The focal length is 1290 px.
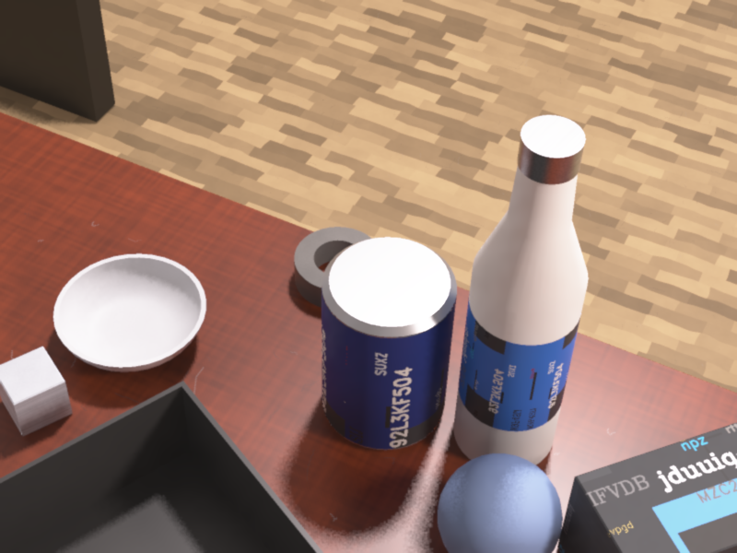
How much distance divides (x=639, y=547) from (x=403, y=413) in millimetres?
158

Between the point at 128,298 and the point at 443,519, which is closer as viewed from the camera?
the point at 443,519

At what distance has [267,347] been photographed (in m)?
0.810

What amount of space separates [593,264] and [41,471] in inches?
48.75

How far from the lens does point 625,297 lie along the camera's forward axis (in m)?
1.767

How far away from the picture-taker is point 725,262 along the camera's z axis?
1.818 m

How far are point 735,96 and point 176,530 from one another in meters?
1.586

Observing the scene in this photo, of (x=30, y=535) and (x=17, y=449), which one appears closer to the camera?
(x=30, y=535)

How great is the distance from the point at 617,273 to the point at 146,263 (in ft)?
3.565

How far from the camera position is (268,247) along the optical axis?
870 mm

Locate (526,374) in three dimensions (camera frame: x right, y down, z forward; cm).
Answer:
(8.4, 5.2, 68.3)

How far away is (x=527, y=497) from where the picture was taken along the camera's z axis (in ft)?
2.174

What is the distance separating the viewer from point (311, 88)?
2061 millimetres

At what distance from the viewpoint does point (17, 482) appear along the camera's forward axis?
2.201 feet

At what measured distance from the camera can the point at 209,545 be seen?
27.90 inches

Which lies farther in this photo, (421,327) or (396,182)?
(396,182)

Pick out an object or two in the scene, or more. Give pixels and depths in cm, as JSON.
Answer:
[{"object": "can", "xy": [386, 341], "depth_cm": 68.2}, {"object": "bottle", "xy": [524, 303], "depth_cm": 64.6}]

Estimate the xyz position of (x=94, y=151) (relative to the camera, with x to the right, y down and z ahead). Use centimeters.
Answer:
(-19.8, -9.0, 93.1)
